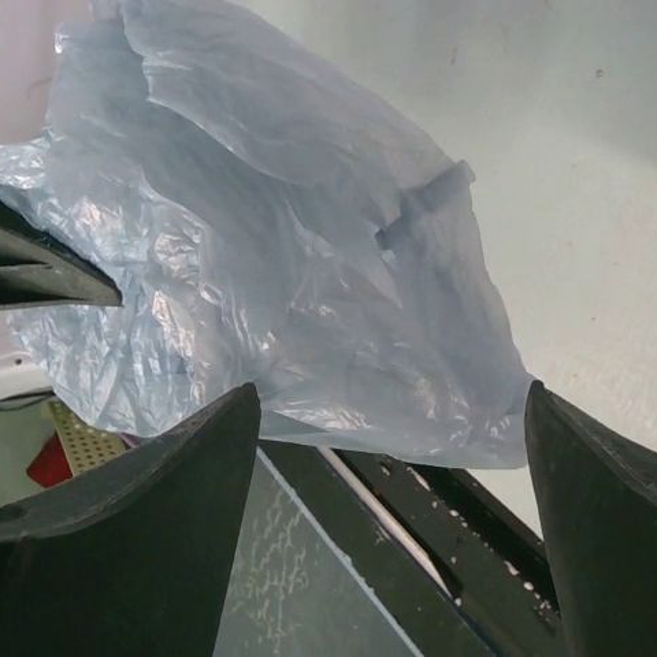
Q: How far ahead along the tool axis is the pale blue-grey trash bag seen at 264,204 from the TCP? (Unit: inches) Roughly is fine. Format: JSON
A: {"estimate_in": 3}
Q: Relative to the gripper, is the pale blue-grey trash bag seen at 264,204 on the left? Format: JSON
A: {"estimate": true}
